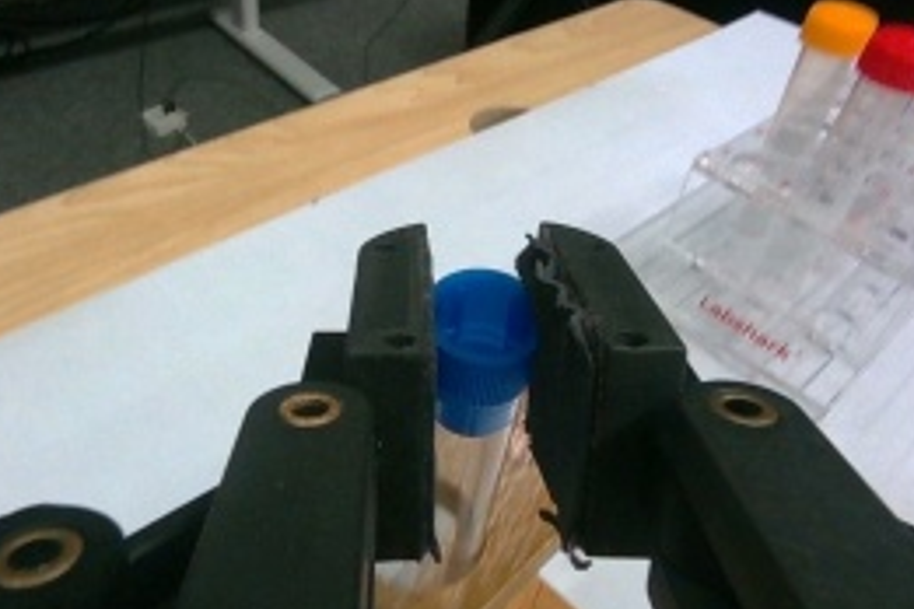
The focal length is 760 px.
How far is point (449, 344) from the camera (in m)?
0.09
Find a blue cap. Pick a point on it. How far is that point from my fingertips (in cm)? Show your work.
Where the fingertips would meet: pixel (474, 317), depth ≈ 11.4 cm
Blue cap: pixel (485, 313), depth ≈ 9.1 cm
Forward = object depth − fingertip depth = 9.1 − 11.4 = -2.3 cm
Right of the fingertips ≈ -0.1 cm
Down from the fingertips ≈ -0.2 cm
Total distance = √(forward² + right² + down²) = √((-2.3)² + (-0.1)² + (-0.2)²) = 2.3 cm
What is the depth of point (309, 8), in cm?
195.4
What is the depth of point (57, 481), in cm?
23.2
